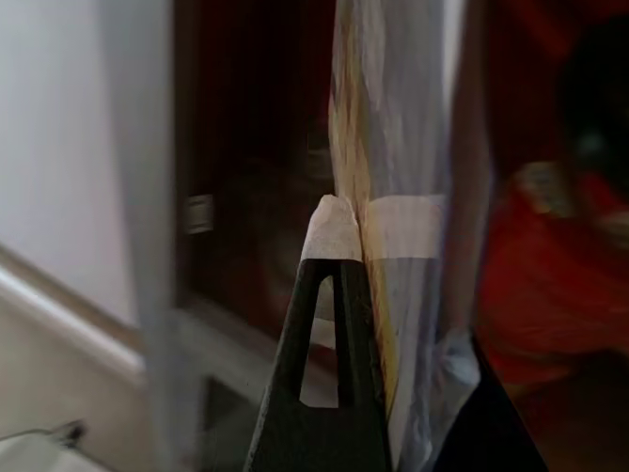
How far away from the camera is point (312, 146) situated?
37.0cm

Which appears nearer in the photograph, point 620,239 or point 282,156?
point 620,239

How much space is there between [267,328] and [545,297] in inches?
8.07

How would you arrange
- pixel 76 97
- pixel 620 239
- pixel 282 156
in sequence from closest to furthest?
pixel 620 239, pixel 282 156, pixel 76 97

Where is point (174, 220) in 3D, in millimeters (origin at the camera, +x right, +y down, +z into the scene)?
(-79, -9, 343)

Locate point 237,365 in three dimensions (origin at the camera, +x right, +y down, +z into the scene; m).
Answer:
(-0.063, 0.105, 0.492)

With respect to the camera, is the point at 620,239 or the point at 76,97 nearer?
the point at 620,239

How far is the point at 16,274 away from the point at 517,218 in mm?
1339

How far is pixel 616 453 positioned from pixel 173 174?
350 mm

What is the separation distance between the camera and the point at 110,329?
135.5cm

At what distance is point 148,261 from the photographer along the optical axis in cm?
39.5

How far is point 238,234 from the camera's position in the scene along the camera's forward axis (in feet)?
1.337

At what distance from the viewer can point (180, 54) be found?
24.2cm

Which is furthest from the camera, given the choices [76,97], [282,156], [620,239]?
[76,97]

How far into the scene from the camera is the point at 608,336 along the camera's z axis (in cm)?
30.3

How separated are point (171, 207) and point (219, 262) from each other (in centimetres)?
9.3

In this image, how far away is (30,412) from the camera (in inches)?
50.58

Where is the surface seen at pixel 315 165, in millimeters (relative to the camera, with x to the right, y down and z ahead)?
(1, -43, 378)

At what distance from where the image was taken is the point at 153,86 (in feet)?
0.845

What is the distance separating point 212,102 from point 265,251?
15.6cm

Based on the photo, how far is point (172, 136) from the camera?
280 mm

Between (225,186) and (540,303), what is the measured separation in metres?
0.183
